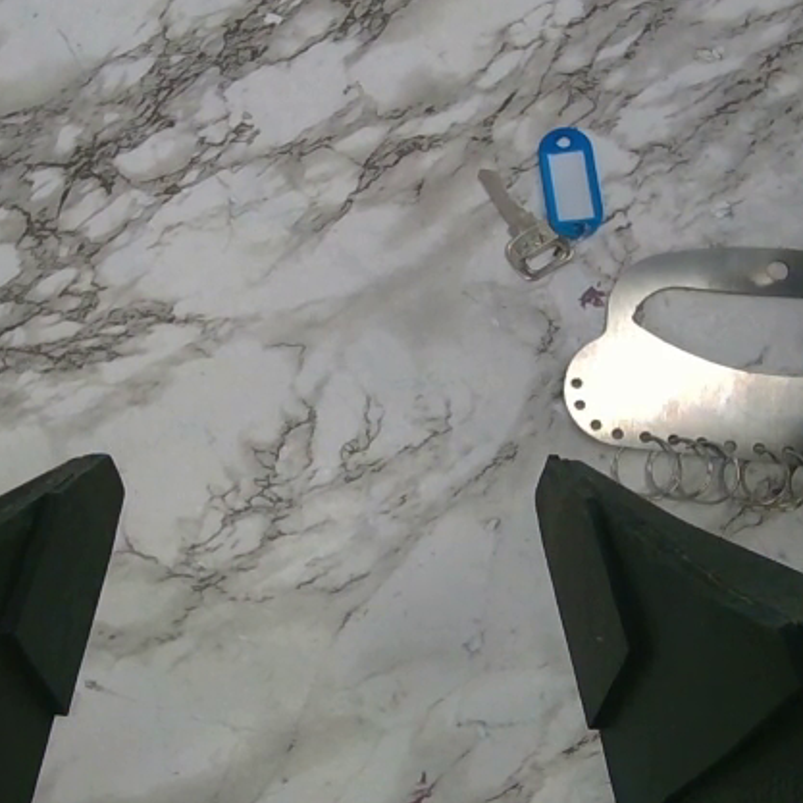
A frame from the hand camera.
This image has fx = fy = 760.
Input: How far forward is the blue tag at 567,153, measured from the fingertips along where the gripper points?
a) 19.0 centimetres
b) 118.7 centimetres
c) 35.0 centimetres
d) 64.5 centimetres
Output: a) 19.0 centimetres
Input: What's the approach-axis offset to the metal plate at 634,384 from the fingertips?
a) 44.3 centimetres
b) 10.4 centimetres
c) 21.5 centimetres
d) 91.5 centimetres
Output: b) 10.4 centimetres
Input: Gripper aimed at the blue tag at 567,153, within 4.9 centimetres?
a) Yes
b) No
Output: b) No
Input: Find the distance between the key at 532,239 and the camera.
a) 30.7 centimetres
b) 13.0 centimetres
c) 19.9 centimetres
d) 47.2 centimetres
Output: a) 30.7 centimetres
Input: Is the key at 532,239 sitting left or right of the fingertips?
a) left
b) right
Output: b) right
